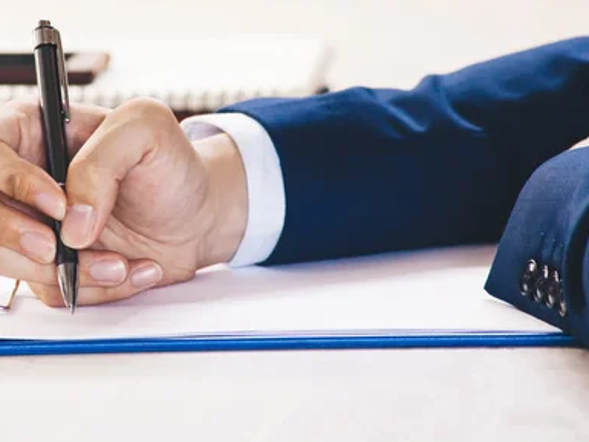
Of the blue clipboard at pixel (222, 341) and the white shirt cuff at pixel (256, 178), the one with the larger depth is the white shirt cuff.
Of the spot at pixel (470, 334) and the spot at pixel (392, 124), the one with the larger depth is the spot at pixel (392, 124).
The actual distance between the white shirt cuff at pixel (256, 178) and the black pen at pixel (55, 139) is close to 4.0 inches.
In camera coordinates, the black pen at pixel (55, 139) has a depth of 28.2 inches.
